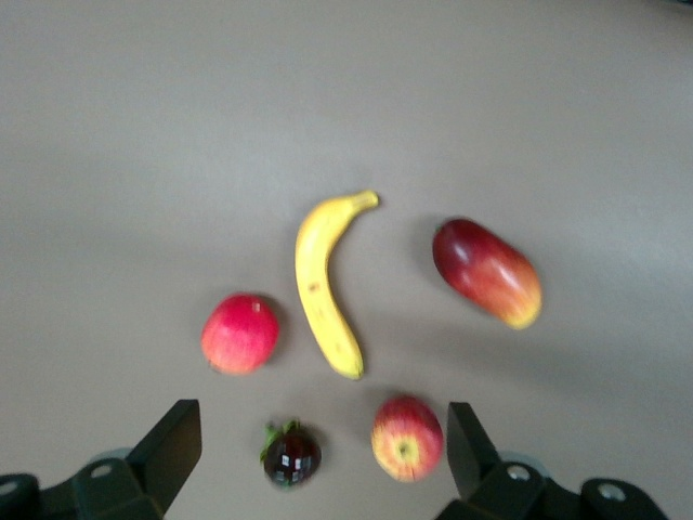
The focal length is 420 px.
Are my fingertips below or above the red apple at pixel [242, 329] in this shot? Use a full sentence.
In the shot, the fingertips are below the red apple at pixel [242, 329].
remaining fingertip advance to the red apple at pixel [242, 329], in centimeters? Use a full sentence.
In the gripper's forward direction, the gap from the tips to the red apple at pixel [242, 329] measures 23.8 centimeters.
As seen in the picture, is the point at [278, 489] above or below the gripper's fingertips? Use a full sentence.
The point at [278, 489] appears below the gripper's fingertips in the picture.
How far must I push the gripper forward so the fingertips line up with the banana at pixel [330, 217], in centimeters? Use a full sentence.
Along the gripper's pointing direction, the banana at pixel [330, 217] lies ahead of the fingertips by 25.3 centimeters.
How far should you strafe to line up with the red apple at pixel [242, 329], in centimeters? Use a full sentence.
To be in line with the red apple at pixel [242, 329], the fingertips should slide 9.4 centimeters to the left.
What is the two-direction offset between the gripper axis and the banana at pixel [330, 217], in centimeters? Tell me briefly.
Move 0.9 centimeters to the left and 8.6 centimeters up.
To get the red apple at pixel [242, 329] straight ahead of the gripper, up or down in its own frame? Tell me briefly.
Move down.
